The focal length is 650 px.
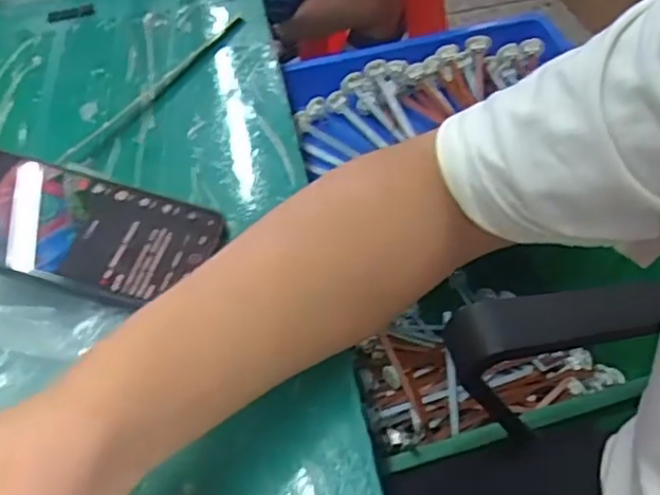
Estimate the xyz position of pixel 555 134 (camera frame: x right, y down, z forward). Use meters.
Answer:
(0.103, -0.051, 0.292)

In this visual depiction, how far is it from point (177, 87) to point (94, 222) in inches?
6.82

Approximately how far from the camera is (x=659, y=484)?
1.189ft

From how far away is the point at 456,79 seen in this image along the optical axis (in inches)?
42.38

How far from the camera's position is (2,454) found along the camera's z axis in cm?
19.3

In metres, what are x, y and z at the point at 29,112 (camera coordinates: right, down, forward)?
(-0.221, -0.100, 0.489)

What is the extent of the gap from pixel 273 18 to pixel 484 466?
2.628 feet

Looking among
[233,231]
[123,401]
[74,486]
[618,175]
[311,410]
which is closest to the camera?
[74,486]

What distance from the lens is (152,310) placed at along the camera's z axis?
25.6 cm

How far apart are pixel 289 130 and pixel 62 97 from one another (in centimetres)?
17.8

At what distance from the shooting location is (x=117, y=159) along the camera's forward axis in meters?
0.456

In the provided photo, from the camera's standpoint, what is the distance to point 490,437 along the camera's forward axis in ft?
2.261

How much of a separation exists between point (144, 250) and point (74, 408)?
0.164 meters

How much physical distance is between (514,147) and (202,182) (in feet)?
0.682

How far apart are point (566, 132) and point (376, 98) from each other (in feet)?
2.605

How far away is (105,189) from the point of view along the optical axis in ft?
1.286

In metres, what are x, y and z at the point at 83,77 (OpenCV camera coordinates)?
(-0.195, -0.135, 0.524)

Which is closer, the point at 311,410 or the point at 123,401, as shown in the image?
the point at 123,401

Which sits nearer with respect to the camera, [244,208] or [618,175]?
[618,175]

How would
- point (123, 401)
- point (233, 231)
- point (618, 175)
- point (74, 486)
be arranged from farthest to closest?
point (233, 231), point (618, 175), point (123, 401), point (74, 486)

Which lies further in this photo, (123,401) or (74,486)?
(123,401)

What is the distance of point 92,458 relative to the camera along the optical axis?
0.663 ft

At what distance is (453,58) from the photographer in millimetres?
1057
